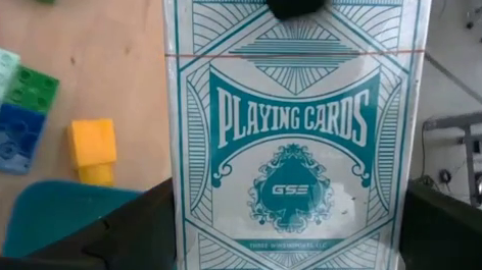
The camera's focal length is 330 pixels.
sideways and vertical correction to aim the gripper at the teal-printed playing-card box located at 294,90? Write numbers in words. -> right by zero centimetres; up by four centimetres
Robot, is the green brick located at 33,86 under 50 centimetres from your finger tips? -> yes
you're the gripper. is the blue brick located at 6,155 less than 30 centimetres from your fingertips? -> yes
